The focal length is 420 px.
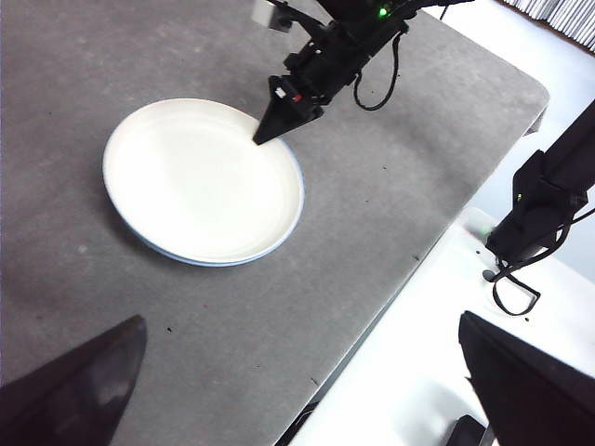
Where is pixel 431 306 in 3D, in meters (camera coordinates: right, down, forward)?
(0.157, 0.102, 0.521)

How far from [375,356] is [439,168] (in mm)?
345

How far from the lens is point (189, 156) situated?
0.530 metres

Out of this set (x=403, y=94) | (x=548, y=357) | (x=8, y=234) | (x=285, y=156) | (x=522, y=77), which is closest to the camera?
(x=548, y=357)

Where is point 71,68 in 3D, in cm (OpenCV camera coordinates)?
(-34.4, -23.0, 62.6)

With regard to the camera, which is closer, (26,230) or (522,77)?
(26,230)

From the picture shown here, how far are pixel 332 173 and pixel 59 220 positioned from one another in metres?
0.353

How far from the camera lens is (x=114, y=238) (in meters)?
0.477

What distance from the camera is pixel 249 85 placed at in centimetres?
69.5

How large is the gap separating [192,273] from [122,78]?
1.153 feet

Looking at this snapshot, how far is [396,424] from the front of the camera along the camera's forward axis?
430 millimetres

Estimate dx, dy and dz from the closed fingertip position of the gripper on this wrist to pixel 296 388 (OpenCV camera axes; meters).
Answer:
(-0.009, 0.138, 0.306)

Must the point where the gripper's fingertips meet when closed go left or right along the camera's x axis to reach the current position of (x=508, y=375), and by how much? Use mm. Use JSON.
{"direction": "right", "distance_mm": 45}

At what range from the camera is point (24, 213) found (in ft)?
1.555

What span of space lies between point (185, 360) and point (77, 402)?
0.352 metres

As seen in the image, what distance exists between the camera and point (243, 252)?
0.485m

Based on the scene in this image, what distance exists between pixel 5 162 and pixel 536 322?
0.683 m

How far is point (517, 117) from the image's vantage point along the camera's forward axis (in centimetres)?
81.4

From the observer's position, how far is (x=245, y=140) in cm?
57.1

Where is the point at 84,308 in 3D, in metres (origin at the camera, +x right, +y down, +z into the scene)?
(-0.222, 0.085, 0.428)

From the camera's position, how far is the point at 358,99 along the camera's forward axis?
2.333ft

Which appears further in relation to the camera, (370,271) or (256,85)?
(256,85)

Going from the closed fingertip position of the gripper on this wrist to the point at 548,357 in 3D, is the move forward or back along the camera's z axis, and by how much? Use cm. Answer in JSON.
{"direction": "back", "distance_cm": 3.0}

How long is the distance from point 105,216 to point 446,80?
673 millimetres

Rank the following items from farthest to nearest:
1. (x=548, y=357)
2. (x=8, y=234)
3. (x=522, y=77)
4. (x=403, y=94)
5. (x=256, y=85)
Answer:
(x=522, y=77) > (x=403, y=94) > (x=256, y=85) > (x=8, y=234) > (x=548, y=357)

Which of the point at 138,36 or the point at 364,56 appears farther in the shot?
the point at 138,36

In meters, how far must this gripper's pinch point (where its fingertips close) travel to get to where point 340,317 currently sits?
0.374
